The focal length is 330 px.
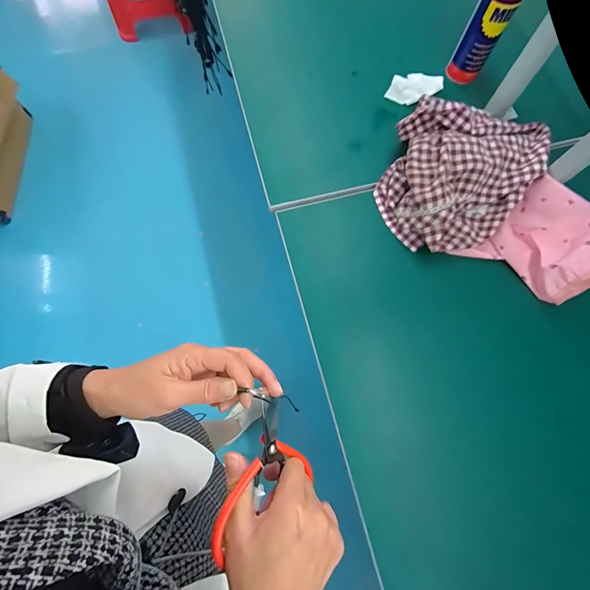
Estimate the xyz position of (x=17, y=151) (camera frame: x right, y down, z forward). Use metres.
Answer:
(-1.134, -0.586, 1.353)

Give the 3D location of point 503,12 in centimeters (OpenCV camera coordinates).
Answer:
(36.0, -48.7, 57.1)

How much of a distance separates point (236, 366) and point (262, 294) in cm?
153.4

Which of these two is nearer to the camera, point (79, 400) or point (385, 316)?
point (79, 400)

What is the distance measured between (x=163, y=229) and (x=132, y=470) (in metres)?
1.60

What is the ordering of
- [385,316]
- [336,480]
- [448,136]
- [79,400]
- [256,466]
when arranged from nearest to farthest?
1. [256,466]
2. [79,400]
3. [448,136]
4. [385,316]
5. [336,480]

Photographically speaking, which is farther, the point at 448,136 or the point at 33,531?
the point at 448,136

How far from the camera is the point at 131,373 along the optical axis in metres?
0.28

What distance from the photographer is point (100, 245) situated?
1.75 meters

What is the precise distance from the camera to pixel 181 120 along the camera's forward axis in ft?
5.25

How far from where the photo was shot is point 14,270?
1.65 meters

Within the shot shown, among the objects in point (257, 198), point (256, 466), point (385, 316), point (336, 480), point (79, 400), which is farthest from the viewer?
point (257, 198)

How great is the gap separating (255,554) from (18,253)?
1.97 m

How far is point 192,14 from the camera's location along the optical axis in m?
1.03

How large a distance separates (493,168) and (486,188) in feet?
0.12

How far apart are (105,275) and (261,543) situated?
6.108ft

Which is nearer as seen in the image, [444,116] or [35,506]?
[35,506]

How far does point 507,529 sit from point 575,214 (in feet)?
2.81

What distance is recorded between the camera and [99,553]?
185 millimetres

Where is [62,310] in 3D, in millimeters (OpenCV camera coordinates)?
(-1237, 82, 1763)

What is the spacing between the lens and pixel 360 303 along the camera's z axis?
1033 mm

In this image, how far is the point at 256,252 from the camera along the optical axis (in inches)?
69.90

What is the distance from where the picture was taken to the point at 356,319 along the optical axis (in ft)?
3.47
